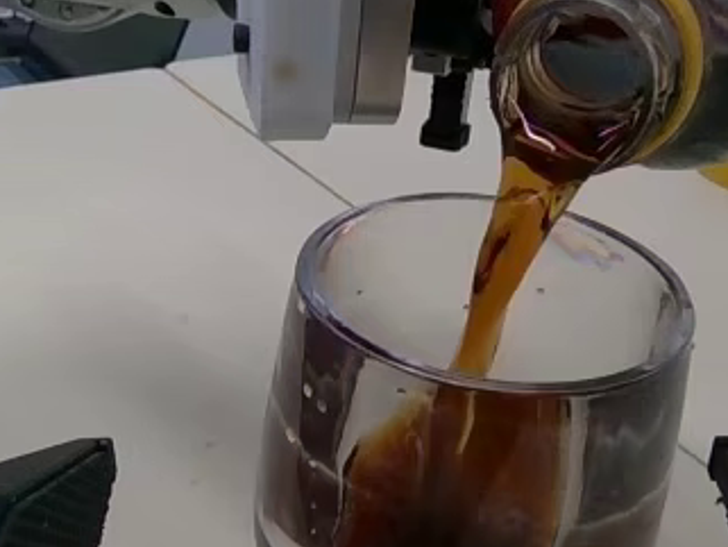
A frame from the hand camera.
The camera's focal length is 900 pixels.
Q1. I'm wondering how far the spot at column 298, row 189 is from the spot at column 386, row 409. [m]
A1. Around 0.431 m, point to point.

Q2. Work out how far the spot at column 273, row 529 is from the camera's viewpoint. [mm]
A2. It's 151 mm away.

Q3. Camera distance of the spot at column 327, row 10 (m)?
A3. Somewhere near 0.166 m.

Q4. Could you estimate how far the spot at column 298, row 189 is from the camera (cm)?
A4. I'd estimate 55.4 cm.

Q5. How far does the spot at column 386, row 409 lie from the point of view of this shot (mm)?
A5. The spot at column 386, row 409 sits about 131 mm away.

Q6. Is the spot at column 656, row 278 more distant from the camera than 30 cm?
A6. no

